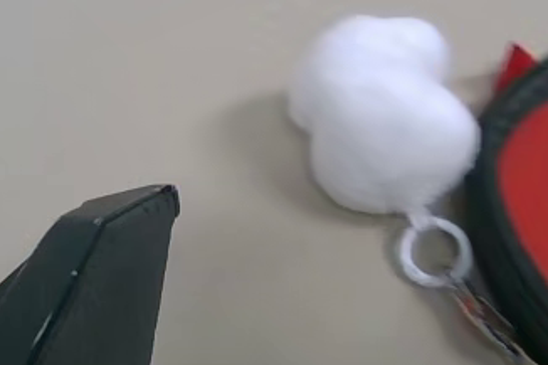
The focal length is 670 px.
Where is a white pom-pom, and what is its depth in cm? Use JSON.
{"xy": [380, 113], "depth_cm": 19.2}
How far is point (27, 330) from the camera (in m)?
0.062
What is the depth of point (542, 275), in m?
0.179
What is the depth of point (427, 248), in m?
0.200
